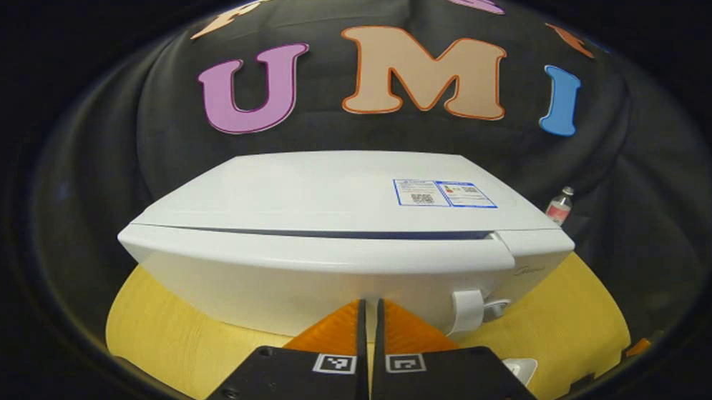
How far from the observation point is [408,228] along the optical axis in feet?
0.456

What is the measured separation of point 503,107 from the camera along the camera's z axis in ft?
1.287

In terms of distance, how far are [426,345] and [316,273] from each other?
0.235 feet

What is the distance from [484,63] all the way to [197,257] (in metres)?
0.575

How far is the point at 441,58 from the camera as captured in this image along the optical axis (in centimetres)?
35.5

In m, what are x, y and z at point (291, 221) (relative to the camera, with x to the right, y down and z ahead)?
(-0.044, 0.015, 0.149)

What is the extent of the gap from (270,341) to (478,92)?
63.9 cm

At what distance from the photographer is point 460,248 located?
0.119 meters

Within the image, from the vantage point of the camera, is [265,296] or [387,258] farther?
[265,296]

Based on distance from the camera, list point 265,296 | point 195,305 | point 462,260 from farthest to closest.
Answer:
point 195,305 → point 265,296 → point 462,260

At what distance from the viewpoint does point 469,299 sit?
4.76 inches

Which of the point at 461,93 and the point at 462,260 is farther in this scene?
the point at 461,93

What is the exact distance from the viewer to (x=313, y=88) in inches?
16.69

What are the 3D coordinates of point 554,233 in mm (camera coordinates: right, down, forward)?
(156, 25, 127)

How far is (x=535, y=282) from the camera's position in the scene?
14.1 centimetres

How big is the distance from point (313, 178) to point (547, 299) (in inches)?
18.54

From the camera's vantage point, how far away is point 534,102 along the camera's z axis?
366 mm

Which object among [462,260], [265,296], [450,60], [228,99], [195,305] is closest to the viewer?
[462,260]

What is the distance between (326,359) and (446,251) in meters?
0.089

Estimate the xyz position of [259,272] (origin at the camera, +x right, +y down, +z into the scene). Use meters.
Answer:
(-0.059, 0.048, 0.123)

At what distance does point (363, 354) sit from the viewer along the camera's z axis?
71 mm

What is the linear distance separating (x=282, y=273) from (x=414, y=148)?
43.0cm

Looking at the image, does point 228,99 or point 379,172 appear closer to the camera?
point 379,172
